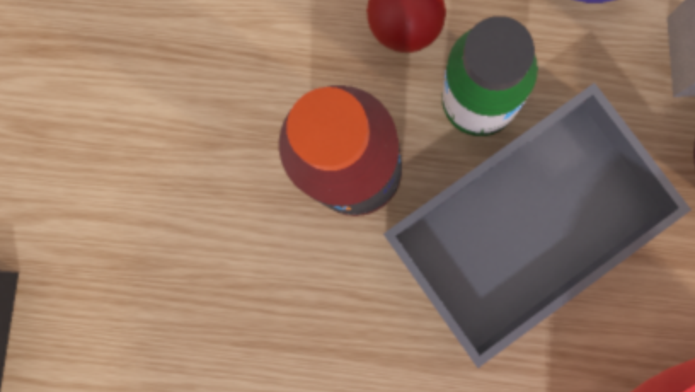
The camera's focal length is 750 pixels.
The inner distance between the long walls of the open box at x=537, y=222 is 7.2 cm.
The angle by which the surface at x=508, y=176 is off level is 0°.
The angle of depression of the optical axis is 83°.
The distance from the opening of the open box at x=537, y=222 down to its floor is 2.6 cm.
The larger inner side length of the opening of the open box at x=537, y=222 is 12.6 cm.
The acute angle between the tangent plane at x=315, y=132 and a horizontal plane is 0°.
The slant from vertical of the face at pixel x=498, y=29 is 90°.
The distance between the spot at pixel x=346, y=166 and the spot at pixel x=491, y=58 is 8.1 cm.
